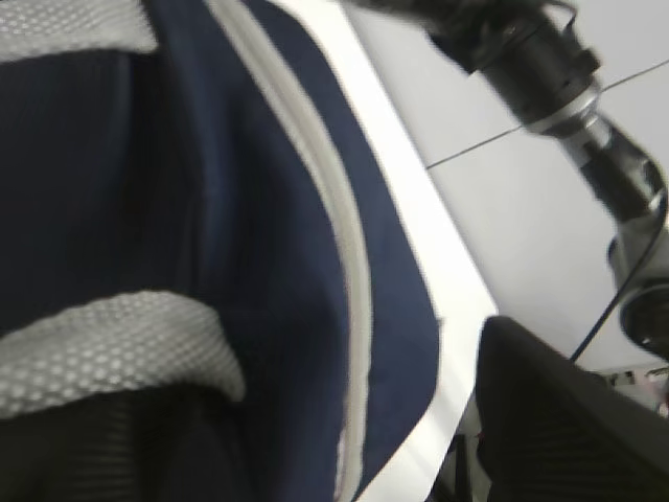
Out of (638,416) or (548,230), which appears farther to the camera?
(548,230)

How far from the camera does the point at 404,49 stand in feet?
2.541

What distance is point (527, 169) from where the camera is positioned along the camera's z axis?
77.2 centimetres

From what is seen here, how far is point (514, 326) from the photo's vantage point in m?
0.111

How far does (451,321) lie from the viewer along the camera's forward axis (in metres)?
0.676

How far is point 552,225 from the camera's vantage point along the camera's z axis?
2.601 feet

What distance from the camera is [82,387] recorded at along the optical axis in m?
0.075

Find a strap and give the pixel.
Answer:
(106, 350)

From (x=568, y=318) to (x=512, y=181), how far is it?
0.264 meters

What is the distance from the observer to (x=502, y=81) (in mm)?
325

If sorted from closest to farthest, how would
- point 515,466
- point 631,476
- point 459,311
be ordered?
point 631,476 → point 515,466 → point 459,311

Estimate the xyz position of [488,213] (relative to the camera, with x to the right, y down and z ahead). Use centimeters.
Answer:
(24.5, -3.2, 81.8)

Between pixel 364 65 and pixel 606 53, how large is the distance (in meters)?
0.316

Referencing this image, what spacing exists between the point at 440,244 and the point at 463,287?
7.2cm

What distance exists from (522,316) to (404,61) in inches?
18.53

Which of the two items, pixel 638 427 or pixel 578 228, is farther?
pixel 578 228

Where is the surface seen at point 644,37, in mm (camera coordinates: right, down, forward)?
(359, -228, 602)

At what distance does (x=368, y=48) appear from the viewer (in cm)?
78.6
